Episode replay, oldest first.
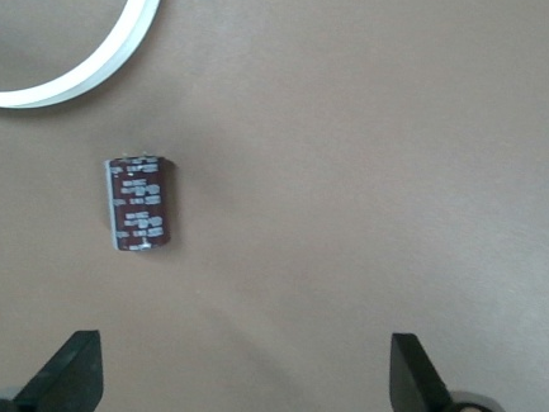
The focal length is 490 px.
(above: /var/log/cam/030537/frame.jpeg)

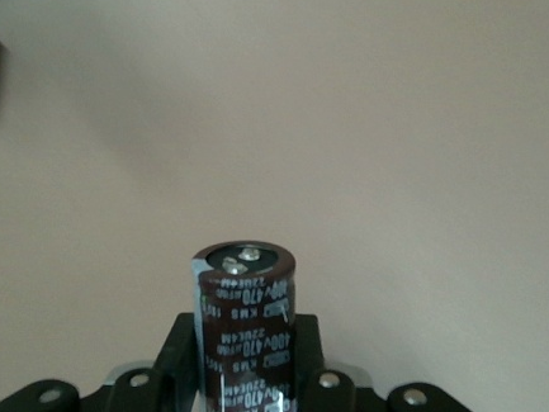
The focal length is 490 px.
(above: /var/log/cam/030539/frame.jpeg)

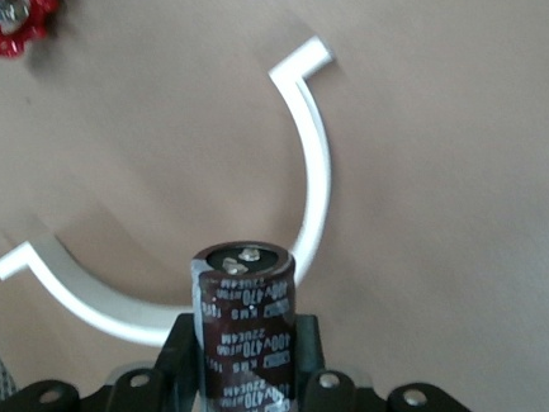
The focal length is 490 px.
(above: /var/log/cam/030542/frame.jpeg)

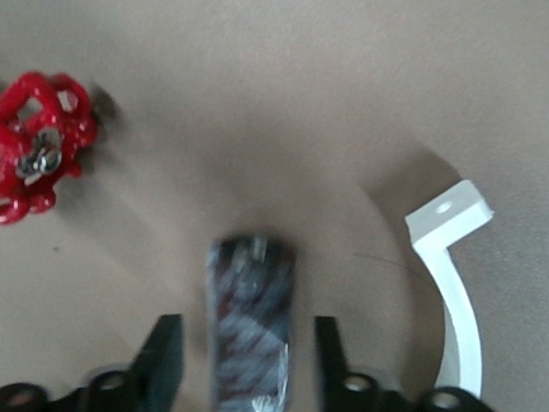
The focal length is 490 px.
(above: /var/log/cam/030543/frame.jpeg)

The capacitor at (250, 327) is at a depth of 0.171m.
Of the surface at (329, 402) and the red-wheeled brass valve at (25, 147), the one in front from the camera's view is the surface at (329, 402).
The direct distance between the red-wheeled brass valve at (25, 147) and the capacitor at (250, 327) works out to 0.091m.
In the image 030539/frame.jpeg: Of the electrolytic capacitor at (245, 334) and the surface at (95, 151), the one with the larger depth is the surface at (95, 151).
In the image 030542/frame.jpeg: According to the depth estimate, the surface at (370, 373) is 0.259m from the camera.
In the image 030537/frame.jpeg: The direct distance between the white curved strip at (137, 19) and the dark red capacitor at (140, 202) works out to 0.091m.
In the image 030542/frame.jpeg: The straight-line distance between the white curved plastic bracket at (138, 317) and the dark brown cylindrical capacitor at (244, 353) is 0.138m.
